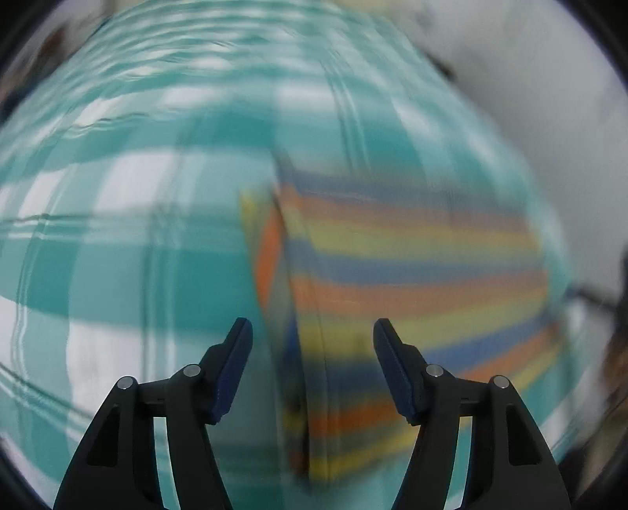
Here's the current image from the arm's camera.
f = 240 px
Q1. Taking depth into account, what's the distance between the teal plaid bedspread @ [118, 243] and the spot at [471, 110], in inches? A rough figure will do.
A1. Just about 33 inches.

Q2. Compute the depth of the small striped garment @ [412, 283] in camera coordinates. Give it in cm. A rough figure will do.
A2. Close to 19 centimetres.

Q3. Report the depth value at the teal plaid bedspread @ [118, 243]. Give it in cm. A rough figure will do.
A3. Maybe 14 centimetres.

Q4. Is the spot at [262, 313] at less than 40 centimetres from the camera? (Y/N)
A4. Y

